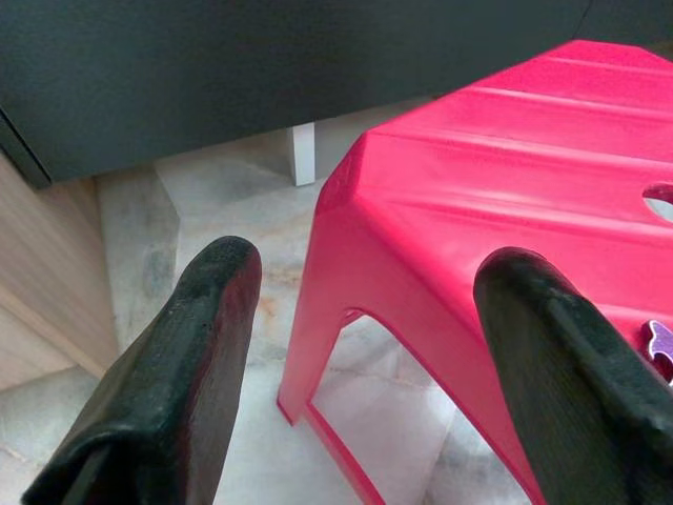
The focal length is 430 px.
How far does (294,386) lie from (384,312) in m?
0.275

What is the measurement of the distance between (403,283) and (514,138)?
118 millimetres

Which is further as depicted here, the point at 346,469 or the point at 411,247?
the point at 346,469

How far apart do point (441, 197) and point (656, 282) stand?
10.2 centimetres

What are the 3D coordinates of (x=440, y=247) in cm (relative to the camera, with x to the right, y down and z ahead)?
(4.5, 0.1, 19.2)

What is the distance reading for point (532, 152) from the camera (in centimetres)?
23.9

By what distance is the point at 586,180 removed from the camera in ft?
0.742

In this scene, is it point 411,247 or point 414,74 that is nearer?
point 411,247

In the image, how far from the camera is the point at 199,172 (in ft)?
2.743

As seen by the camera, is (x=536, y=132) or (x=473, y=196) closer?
(x=473, y=196)

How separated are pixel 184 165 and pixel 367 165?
70.8 centimetres

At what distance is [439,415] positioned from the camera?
58.9 centimetres

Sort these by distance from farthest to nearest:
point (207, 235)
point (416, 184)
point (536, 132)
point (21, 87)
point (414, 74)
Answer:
point (207, 235) > point (414, 74) > point (21, 87) > point (536, 132) > point (416, 184)

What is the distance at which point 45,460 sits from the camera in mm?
529

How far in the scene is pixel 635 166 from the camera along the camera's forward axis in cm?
23.5

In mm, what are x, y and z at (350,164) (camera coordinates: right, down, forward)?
(6, -44, 236)

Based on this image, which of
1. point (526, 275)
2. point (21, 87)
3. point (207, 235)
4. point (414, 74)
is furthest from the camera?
point (207, 235)

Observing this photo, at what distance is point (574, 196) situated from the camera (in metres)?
0.218

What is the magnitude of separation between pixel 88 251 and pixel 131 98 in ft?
0.924

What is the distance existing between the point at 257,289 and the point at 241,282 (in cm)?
2.0

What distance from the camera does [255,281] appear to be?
0.333ft

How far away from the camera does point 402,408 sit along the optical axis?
0.593 m

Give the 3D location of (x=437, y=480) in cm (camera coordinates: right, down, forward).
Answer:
(12.7, 30.6, 54.1)
